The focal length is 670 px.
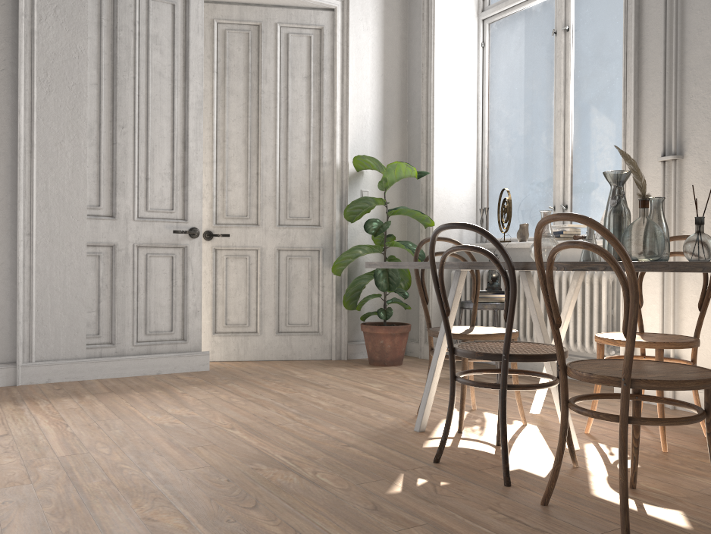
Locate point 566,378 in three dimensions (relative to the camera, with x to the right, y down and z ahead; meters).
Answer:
(0.66, 0.35, 2.11)

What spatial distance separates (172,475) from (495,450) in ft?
4.22

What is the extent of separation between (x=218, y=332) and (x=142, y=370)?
32.3 inches

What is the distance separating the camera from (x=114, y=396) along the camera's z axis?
3.87 m

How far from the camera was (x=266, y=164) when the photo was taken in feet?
17.5

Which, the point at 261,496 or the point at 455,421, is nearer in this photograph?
the point at 261,496

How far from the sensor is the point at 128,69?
457 cm

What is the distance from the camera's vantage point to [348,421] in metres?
3.28

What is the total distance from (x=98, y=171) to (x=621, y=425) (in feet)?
12.3

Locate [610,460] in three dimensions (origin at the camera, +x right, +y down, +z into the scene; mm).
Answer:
(1005, 763, 2642)

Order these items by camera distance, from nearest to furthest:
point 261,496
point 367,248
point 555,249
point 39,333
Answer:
point 555,249 → point 261,496 → point 39,333 → point 367,248

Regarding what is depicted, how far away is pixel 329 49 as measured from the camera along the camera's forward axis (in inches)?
212

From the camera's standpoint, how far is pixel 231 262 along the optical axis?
209 inches

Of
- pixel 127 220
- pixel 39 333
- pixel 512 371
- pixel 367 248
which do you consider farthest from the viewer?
pixel 367 248

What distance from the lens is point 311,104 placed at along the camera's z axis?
17.7ft

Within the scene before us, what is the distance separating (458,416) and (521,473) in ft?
3.12

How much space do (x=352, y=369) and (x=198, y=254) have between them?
1390 mm

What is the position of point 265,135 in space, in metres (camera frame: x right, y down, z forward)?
(-0.71, -1.04, 5.32)

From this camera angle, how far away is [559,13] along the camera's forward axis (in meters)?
4.94

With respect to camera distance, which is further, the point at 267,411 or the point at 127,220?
the point at 127,220

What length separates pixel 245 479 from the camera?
2.38 m

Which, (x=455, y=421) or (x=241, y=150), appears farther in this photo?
(x=241, y=150)

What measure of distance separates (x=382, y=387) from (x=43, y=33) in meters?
3.10
